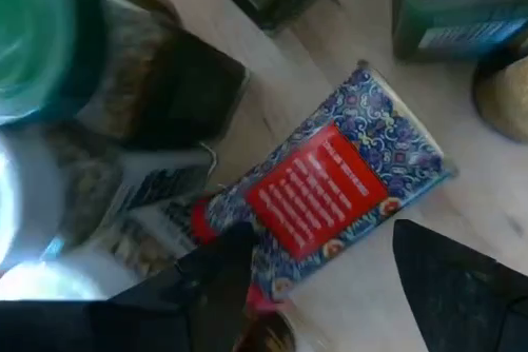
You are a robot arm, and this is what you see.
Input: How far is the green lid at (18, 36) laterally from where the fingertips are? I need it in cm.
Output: Just about 7.4 cm left.
